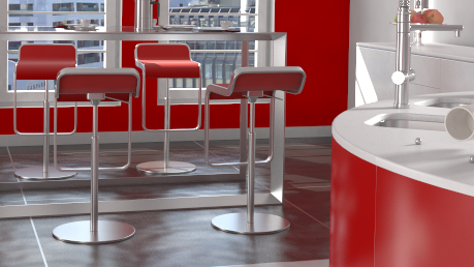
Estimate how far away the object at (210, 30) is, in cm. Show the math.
Opposite edges: (193, 29), (231, 30)
Actual span ≈ 21.6 cm
Apparent span = √((231 − 193)² + (30 − 29)²) = 38 px
Focal length ≈ 920 px
Depth = focal length × actual span ÷ apparent span = 920 × 21.6 ÷ 38 = 522.9 cm
